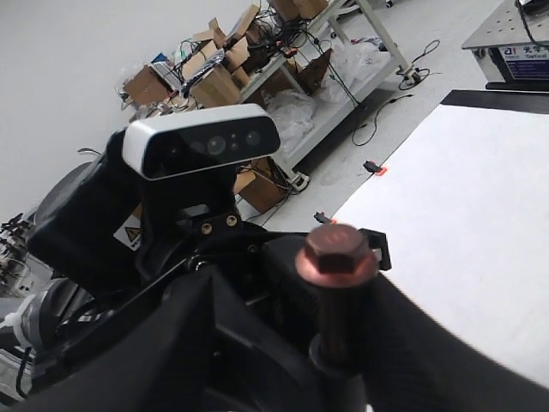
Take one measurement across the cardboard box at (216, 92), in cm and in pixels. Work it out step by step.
Physical size ~ 22.1 cm
Opposite edges: (203, 104), (232, 79)
Size in the image = sqrt((232 - 203)**2 + (104 - 79)**2) = 38 px
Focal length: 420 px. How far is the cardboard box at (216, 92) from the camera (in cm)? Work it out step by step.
Distance = focal length * physical size / size in the image = 420 * 22.1 / 38 = 244.3 cm
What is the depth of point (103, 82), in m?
4.238
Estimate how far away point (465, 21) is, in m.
2.888
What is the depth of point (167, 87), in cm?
386.5
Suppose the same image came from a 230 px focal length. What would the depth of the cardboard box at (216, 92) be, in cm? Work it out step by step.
Distance = focal length * physical size / size in the image = 230 * 22.1 / 38 = 133.8 cm
